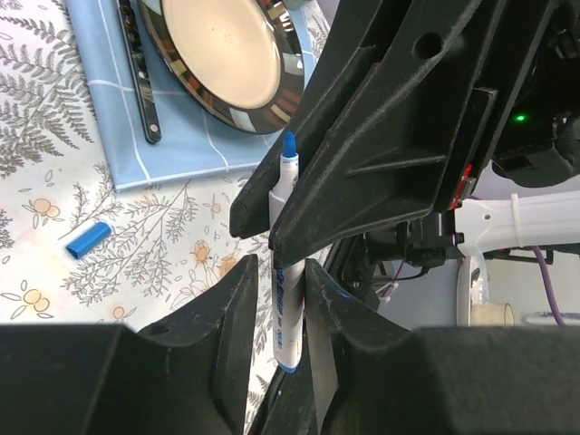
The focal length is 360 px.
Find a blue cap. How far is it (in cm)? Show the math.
Location: (95, 235)
Opposite edges: (71, 254), (108, 225)
Apparent size = √((108 - 71)² + (254 - 225)²) = 47 px
Actual size ≈ 3.2 cm
Depth = focal length · actual size / apparent size = 360 · 3.2 / 47 = 24.5 cm
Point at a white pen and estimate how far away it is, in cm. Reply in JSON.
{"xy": [286, 280], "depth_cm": 12.9}
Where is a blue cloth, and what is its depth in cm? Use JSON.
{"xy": [198, 145], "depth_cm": 34.1}
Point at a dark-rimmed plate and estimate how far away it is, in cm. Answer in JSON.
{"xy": [266, 118], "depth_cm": 39.7}
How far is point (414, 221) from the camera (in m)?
0.487
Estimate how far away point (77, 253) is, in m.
0.245
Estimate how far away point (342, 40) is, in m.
0.123
